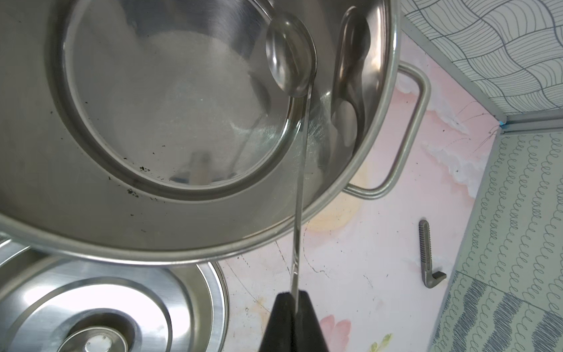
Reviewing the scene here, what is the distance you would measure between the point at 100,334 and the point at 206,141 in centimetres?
21.8

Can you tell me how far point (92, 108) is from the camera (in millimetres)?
234

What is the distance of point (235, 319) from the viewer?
0.993 feet

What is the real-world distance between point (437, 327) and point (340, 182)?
1.900 feet

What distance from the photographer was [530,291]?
0.39m

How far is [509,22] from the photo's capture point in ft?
1.04

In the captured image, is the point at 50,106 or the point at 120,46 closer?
the point at 50,106

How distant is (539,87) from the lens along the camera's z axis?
39.5 centimetres

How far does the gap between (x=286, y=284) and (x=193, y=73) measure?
0.29 metres

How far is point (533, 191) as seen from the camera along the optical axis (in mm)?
434

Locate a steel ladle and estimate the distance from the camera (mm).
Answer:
(289, 56), 212 mm

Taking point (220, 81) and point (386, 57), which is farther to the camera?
point (220, 81)

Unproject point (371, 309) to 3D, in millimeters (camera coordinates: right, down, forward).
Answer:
(157, 215, 380)

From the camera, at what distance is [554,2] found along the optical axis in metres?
0.28

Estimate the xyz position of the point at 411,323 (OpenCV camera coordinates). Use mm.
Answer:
(247, 260, 413)

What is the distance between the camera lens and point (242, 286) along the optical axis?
30.3 centimetres

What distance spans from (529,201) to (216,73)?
0.63 metres

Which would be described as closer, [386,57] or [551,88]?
[386,57]
